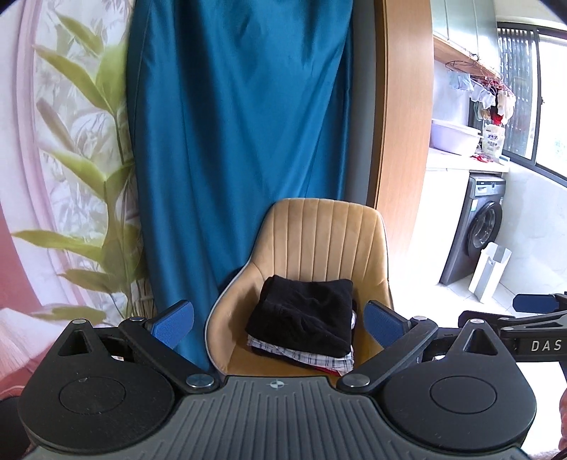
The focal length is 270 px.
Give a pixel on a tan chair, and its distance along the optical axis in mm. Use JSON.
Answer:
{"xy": [326, 233], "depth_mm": 699}

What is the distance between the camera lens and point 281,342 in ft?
2.045

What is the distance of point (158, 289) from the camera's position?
0.482 m

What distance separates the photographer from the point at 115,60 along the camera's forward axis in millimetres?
268

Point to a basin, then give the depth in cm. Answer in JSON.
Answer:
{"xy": [453, 136], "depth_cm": 122.5}

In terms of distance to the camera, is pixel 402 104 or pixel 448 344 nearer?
pixel 448 344

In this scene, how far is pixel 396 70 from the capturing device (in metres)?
0.686

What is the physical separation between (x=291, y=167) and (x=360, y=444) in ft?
2.288

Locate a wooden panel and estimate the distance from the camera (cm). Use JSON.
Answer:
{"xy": [400, 141], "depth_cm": 83.4}

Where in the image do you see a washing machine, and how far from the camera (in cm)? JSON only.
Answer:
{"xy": [475, 230], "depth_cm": 145.2}

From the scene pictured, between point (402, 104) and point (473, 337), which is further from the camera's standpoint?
point (402, 104)

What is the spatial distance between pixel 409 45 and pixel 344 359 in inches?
39.98

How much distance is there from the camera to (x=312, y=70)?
54.9cm

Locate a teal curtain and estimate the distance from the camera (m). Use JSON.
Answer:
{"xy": [241, 124], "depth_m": 0.524}

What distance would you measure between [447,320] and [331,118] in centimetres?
136.1

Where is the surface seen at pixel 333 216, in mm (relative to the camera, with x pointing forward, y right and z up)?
(688, 145, 74)

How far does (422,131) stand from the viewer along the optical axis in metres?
0.863

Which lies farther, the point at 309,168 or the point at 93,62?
the point at 309,168

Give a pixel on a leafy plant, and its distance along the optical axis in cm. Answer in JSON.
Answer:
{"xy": [95, 170], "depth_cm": 33.4}

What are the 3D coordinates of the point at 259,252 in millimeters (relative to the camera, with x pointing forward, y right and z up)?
(729, -49, -21)

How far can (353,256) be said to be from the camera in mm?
696

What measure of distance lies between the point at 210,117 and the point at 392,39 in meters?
0.675

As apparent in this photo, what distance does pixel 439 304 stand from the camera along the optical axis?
58.74 inches
